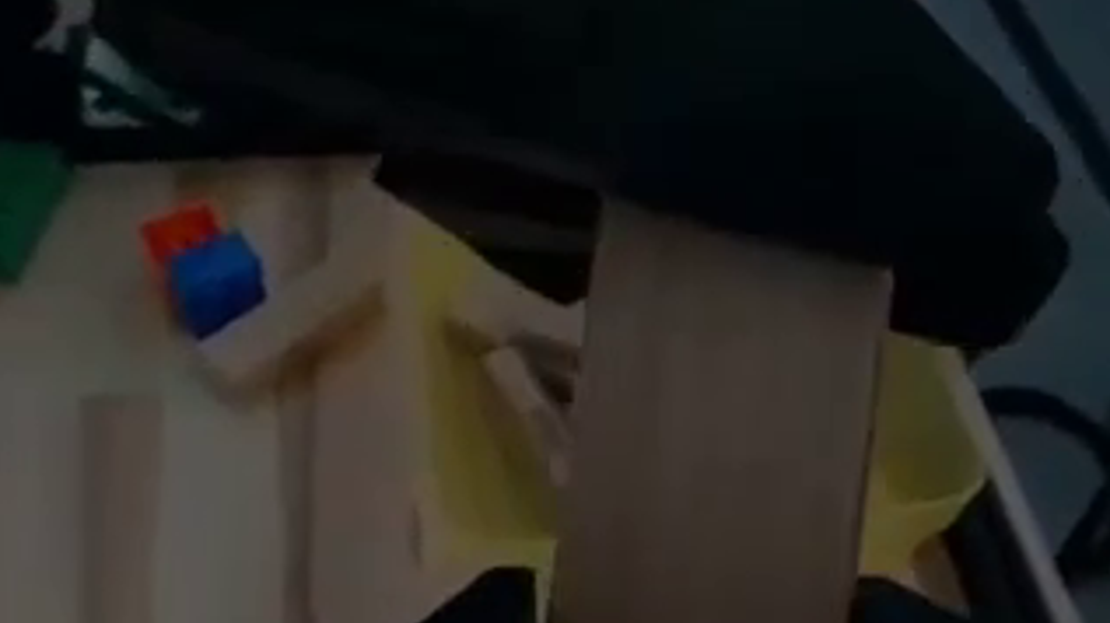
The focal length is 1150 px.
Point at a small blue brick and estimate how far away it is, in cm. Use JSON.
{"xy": [215, 274], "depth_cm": 44.1}
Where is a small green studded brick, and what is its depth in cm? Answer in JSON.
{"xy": [5, 194], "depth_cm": 46.8}
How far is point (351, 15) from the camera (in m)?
0.087
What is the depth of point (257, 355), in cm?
44.1
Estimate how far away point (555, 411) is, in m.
0.425
